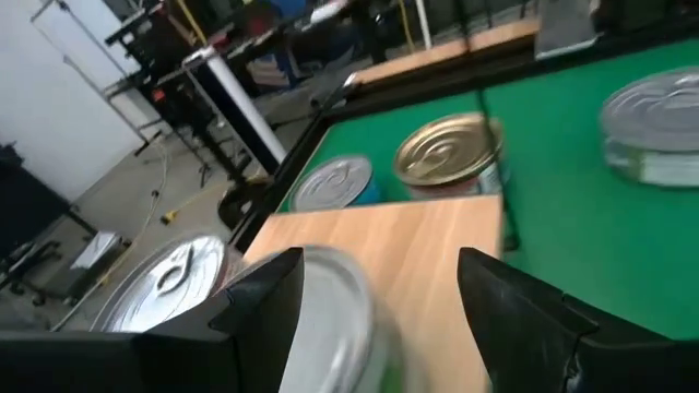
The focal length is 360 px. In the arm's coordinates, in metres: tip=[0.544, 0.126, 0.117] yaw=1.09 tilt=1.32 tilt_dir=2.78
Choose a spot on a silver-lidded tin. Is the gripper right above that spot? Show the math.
Silver-lidded tin: at (332, 311)
Going straight down, the gripper lands at: (456, 376)
Gap right in the picture ≈ -0.027 m
Gap up in the picture ≈ 0.000 m
Picture right, in the arm's axes = (cos(yaw), sin(yaw)) = (cos(1.09), sin(1.09)) = (0.462, 0.887)
Picture up, in the arm's axes = (-sin(yaw), cos(yaw)) = (-0.887, 0.462)
Move = gap right * picture right + gap up * picture up = -0.027 * (0.462, 0.887) + 0.000 * (-0.887, 0.462) = (-0.012, -0.024) m
Target = tip + move = (0.544, 0.126) + (-0.012, -0.024) = (0.532, 0.102) m
Distance to move = sqrt((-0.012)^2 + (-0.024)^2) = 0.027 m
Lined up (within 0.02 m)? 0.027 >= 0.02, so no
